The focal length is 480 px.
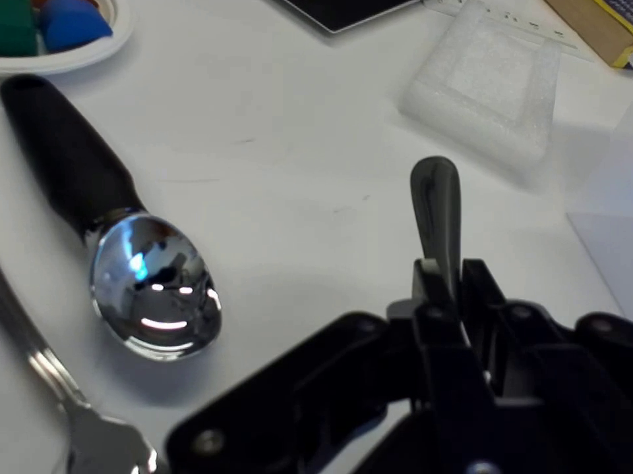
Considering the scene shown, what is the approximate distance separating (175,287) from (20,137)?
0.115 meters

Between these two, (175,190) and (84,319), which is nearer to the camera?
(84,319)

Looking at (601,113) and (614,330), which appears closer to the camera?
(614,330)

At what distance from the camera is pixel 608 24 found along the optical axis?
60.5 cm

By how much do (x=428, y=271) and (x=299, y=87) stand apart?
24.2 centimetres

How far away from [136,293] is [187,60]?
0.676 ft

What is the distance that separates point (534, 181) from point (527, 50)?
0.197 m

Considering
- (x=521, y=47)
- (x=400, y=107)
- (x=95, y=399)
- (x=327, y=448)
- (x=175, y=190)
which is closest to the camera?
(x=327, y=448)

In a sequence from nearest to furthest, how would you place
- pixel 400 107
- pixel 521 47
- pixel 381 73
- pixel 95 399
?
pixel 95 399 → pixel 400 107 → pixel 381 73 → pixel 521 47

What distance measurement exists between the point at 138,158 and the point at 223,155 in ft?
0.152

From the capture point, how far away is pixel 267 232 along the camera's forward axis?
10.46 inches

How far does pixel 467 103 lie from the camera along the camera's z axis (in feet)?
1.205

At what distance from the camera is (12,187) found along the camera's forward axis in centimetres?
24.0

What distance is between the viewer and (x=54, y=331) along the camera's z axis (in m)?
0.204

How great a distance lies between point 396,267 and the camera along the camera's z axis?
276mm

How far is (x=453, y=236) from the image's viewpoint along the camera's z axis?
0.174 metres

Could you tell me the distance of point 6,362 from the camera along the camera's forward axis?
19.1cm

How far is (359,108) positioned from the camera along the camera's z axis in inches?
14.33

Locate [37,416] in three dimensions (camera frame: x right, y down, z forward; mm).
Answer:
(-99, 64, 183)

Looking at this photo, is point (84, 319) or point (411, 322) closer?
point (411, 322)

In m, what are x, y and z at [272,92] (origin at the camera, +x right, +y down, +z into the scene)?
(-0.030, -0.102, 0.345)

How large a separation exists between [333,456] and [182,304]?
0.106 metres

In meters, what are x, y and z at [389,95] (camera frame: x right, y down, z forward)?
(0.059, -0.115, 0.389)
